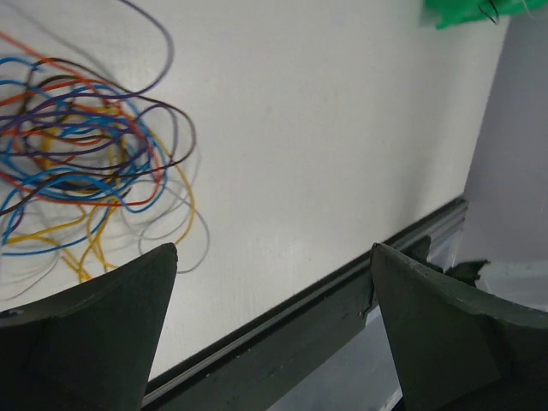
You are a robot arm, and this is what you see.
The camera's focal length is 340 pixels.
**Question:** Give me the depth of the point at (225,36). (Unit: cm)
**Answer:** The point at (225,36) is at a depth of 24.2 cm.

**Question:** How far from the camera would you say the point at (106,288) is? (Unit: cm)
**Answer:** Relative to the camera, the point at (106,288) sits at a depth of 9.2 cm.

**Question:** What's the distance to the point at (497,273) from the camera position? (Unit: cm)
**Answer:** Relative to the camera, the point at (497,273) sits at a depth of 47.4 cm.

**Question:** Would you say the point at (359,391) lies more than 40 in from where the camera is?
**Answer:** No.

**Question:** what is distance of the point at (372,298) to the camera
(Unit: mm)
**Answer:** The depth of the point at (372,298) is 568 mm.

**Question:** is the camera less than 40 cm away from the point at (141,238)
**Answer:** Yes.

